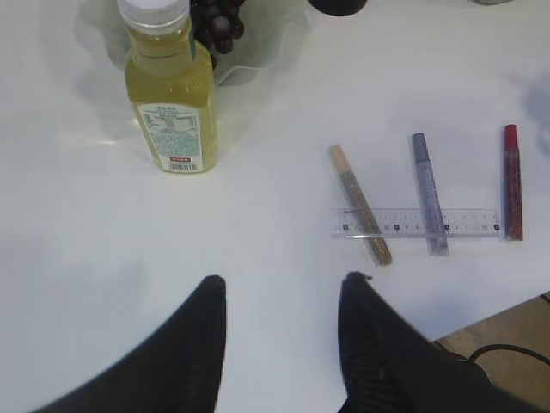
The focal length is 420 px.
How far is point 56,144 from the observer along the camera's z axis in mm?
415

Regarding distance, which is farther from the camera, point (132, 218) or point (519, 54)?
point (519, 54)

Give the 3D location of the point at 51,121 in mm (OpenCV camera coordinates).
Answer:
(-223, -70, 423)

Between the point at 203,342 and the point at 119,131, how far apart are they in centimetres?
37.7

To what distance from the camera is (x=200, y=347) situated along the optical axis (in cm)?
8.7

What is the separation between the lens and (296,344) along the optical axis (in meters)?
0.369

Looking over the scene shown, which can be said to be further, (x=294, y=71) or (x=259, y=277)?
(x=294, y=71)

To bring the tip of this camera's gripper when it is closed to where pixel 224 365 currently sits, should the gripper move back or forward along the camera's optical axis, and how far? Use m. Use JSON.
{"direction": "forward", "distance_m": 0.237}

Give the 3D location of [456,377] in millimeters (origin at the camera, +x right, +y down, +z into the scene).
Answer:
(30, 31, 71)

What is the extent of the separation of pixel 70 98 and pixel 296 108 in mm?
234

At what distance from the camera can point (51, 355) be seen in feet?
1.143

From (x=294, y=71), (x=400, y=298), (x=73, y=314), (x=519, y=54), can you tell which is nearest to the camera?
(x=73, y=314)

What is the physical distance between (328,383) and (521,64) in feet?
1.395

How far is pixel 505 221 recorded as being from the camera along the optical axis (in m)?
0.429

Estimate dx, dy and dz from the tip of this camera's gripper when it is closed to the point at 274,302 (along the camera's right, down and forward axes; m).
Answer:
(-0.003, 0.067, 0.259)

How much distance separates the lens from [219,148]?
1.410ft

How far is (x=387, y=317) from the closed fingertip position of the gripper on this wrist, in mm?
36

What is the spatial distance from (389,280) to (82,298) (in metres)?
0.276

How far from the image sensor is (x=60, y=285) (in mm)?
368

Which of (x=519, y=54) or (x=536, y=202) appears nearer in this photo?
(x=536, y=202)

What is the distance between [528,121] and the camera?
1.568 ft

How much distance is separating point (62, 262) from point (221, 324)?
319mm

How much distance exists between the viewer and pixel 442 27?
1.696ft

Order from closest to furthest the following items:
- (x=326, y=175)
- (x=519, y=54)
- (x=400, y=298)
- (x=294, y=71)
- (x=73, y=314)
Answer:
(x=73, y=314) → (x=400, y=298) → (x=326, y=175) → (x=294, y=71) → (x=519, y=54)

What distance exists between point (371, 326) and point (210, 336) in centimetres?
3.6

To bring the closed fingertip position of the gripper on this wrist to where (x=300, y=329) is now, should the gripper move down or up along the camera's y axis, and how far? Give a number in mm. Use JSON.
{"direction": "down", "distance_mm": 89}

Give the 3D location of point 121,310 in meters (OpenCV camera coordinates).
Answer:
(-0.132, 0.101, 0.366)
